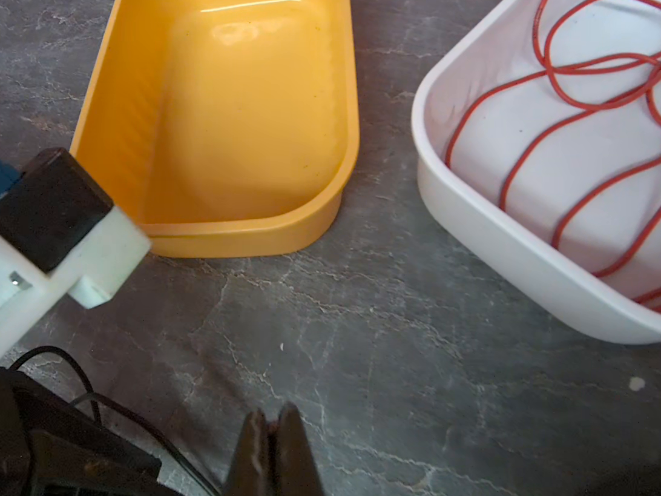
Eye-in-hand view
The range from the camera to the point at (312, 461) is 81 mm.
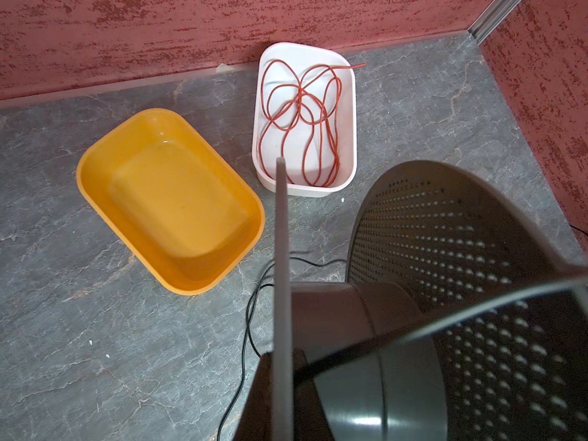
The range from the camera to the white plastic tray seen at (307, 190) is 386 mm.
